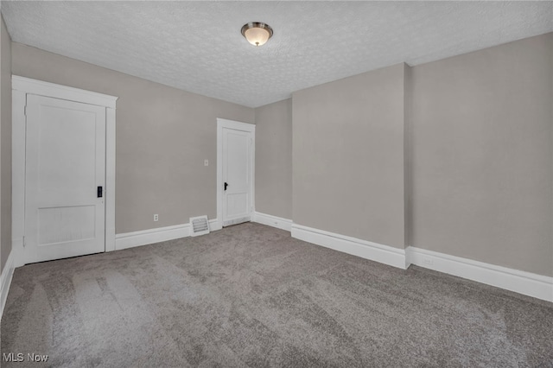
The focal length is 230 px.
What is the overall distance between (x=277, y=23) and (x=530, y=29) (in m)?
2.66

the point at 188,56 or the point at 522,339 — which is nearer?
the point at 522,339

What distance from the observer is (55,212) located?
3.19 meters

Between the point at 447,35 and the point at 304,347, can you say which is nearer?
the point at 304,347

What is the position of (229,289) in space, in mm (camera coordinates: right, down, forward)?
(-518, 1164, 2539)

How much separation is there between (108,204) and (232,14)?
3215mm

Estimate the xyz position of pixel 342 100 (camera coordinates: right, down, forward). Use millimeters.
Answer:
(1093, -1378, 3816)

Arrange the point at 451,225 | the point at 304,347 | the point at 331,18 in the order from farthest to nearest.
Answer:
the point at 451,225, the point at 331,18, the point at 304,347

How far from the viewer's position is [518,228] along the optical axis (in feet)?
8.57

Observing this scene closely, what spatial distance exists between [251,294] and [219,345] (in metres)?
0.74

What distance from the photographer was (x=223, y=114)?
5105mm

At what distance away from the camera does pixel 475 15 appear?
2.23 metres

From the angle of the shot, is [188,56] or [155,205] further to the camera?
[155,205]

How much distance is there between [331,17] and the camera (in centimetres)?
231

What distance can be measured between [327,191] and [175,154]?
9.54 feet

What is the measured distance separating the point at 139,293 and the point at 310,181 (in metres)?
3.05

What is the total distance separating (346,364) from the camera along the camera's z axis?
5.19 ft

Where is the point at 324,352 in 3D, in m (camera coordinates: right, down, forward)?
(0.35, 1.23, 1.68)

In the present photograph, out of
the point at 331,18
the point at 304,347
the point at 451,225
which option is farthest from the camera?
the point at 451,225

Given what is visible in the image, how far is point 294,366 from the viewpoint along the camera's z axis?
156 centimetres

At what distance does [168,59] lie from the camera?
3.18 m

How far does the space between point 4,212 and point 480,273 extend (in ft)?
18.2

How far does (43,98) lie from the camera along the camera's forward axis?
3066 millimetres
